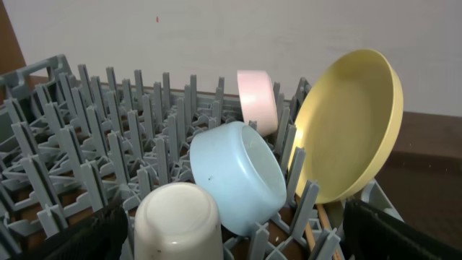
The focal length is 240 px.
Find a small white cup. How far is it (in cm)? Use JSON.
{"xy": [177, 219], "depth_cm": 15.6}
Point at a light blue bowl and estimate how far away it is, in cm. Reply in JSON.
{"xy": [236, 170], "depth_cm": 19.8}
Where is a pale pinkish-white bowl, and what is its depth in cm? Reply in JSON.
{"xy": [254, 80], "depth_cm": 34.8}
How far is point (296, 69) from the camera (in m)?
0.581
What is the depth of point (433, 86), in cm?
59.5
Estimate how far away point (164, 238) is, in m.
0.146
